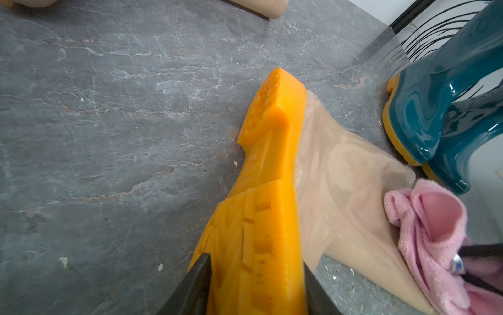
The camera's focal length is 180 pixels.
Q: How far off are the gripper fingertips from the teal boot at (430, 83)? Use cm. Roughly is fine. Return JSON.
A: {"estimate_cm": 42}
